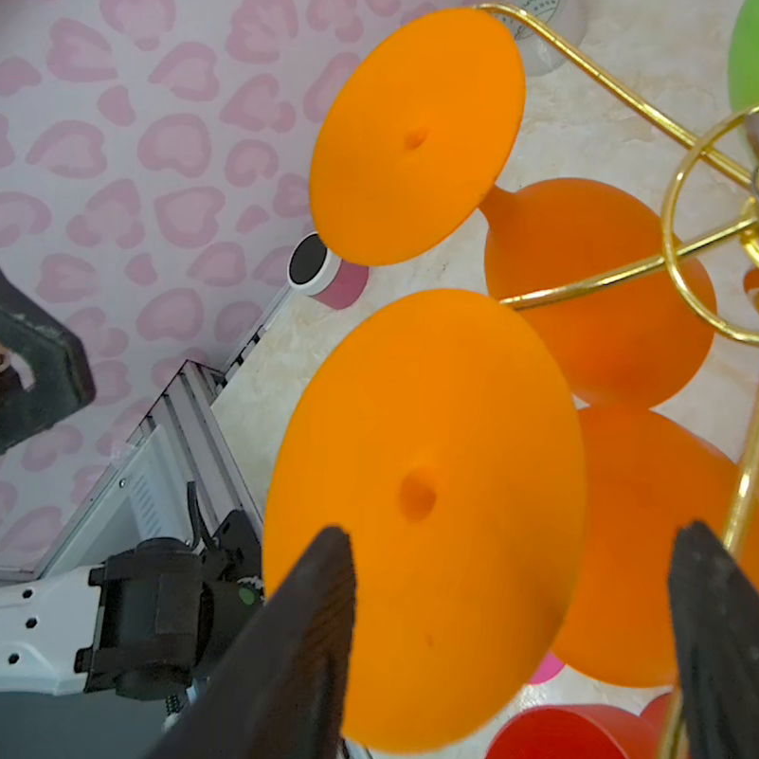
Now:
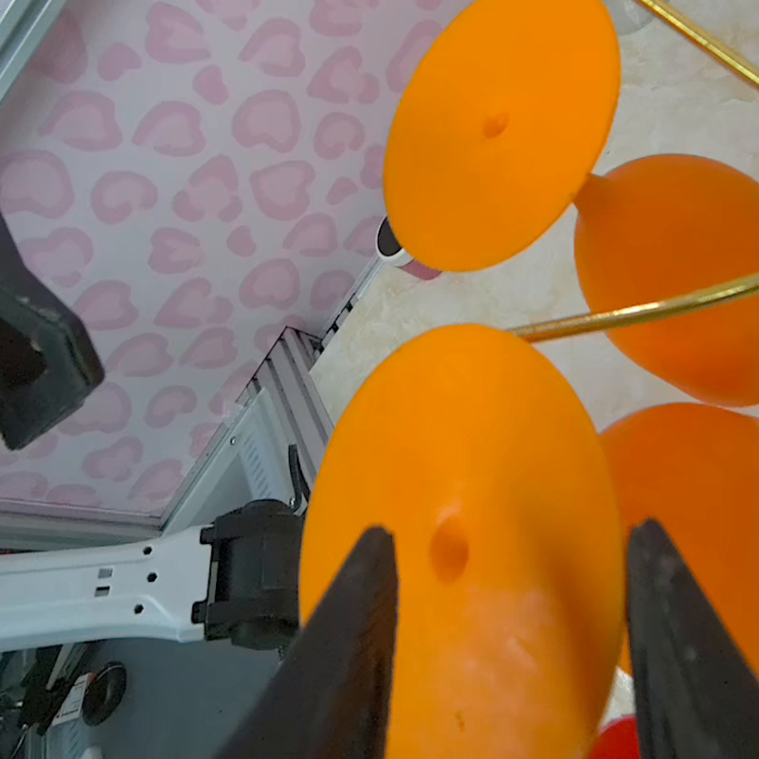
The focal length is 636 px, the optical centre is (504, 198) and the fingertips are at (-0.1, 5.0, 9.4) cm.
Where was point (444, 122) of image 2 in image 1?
[368, 137]
